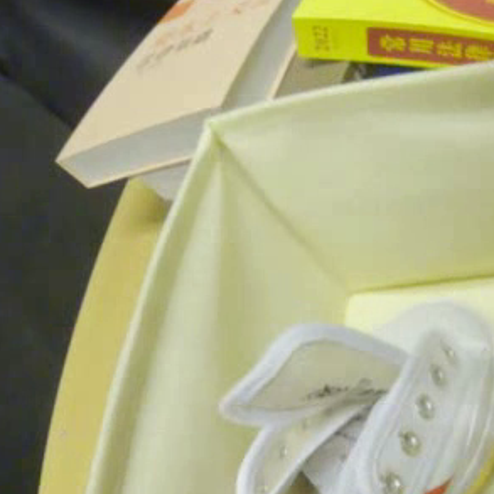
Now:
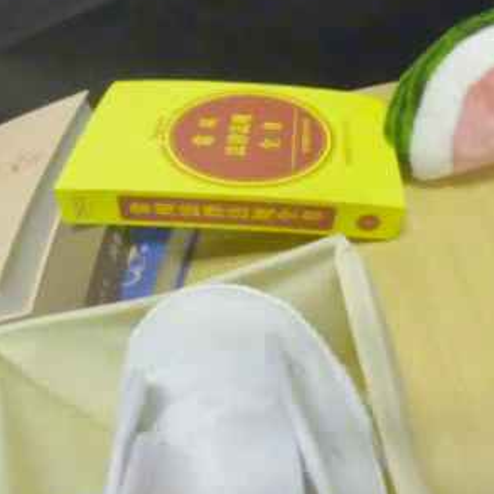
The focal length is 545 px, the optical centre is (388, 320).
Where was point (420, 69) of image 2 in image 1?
out of view
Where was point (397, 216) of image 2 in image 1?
out of view
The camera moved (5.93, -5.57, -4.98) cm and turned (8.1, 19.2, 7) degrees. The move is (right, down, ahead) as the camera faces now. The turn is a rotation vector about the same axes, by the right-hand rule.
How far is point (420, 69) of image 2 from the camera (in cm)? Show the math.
Same point in image 1: out of view, so can't triangulate
Estimated depth ~ 39.7 cm
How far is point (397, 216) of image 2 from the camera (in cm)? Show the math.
Same point in image 1: out of view, so can't triangulate
Estimated depth ~ 40.2 cm
